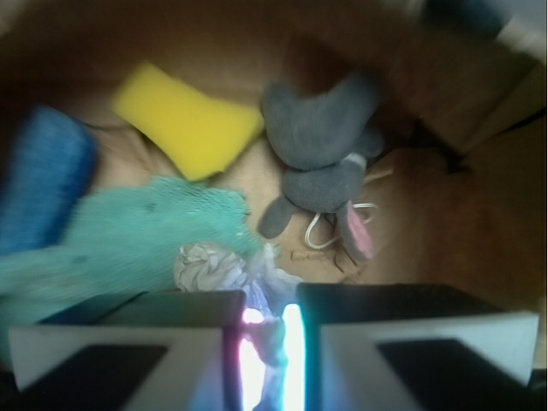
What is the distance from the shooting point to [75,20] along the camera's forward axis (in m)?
0.114

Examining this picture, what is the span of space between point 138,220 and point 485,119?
14.3cm

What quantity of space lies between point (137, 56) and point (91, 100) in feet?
0.099

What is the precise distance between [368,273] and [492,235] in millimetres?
65

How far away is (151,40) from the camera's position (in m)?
0.128

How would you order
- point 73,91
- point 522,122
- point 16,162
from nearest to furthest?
point 522,122, point 16,162, point 73,91

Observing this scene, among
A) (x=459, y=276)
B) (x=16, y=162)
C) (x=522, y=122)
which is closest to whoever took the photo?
(x=522, y=122)

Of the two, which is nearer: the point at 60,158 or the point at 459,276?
the point at 60,158

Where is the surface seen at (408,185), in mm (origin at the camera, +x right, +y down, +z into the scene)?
(87, -14, 163)

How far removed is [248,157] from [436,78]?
91mm

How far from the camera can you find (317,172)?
13.1 cm

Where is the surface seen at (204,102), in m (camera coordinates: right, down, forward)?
(-0.024, -0.046, 0.120)

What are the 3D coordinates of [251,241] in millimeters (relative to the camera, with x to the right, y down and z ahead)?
(-5, 16, 145)

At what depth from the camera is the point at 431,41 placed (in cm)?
7.9

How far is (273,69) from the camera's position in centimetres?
13.7

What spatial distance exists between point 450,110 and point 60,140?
0.151m

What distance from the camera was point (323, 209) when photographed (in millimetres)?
136

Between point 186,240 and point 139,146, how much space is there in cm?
5.0

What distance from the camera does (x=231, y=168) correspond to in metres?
0.150

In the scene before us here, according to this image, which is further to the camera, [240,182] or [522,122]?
[240,182]

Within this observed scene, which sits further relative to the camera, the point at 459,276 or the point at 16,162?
the point at 459,276

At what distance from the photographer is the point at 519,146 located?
85 millimetres

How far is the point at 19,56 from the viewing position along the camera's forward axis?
11.6 cm
